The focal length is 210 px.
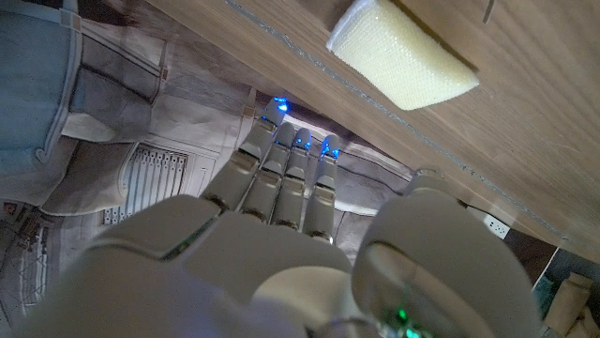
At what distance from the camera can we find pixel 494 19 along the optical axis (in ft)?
0.372

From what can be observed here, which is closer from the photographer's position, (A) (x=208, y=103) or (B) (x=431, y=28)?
(B) (x=431, y=28)

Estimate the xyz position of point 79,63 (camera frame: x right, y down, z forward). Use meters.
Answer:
(-0.465, -0.216, 0.432)

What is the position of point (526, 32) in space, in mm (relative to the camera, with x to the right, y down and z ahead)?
(119, -71, 112)

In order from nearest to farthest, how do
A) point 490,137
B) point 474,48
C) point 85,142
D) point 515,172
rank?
point 474,48
point 490,137
point 515,172
point 85,142

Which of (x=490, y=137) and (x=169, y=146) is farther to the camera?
(x=169, y=146)

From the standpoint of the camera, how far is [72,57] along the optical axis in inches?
16.63

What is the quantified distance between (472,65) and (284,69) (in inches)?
11.90

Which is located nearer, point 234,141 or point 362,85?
point 362,85

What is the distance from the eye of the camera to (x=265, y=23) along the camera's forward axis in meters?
0.256

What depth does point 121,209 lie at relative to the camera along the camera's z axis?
45.9 centimetres

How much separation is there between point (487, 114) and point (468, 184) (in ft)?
1.195

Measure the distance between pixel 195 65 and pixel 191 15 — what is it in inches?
4.03

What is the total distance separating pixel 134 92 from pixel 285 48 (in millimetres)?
372

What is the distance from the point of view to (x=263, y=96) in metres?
0.509

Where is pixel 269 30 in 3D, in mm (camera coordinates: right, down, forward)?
(-44, -173, 267)

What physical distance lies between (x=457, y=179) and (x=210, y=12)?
0.587 meters

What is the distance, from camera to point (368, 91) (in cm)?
28.4

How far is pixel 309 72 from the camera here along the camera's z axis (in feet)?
1.100

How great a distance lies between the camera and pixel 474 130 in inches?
9.27

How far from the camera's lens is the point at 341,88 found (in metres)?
0.326

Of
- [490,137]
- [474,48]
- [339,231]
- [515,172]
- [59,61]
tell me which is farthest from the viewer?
[339,231]

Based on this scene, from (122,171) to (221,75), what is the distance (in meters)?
0.284
